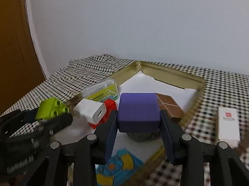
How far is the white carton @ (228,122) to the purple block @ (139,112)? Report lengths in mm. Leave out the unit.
162
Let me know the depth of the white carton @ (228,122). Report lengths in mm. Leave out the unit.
163
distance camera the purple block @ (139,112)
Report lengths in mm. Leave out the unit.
116
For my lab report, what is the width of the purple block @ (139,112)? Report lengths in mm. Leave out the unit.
39
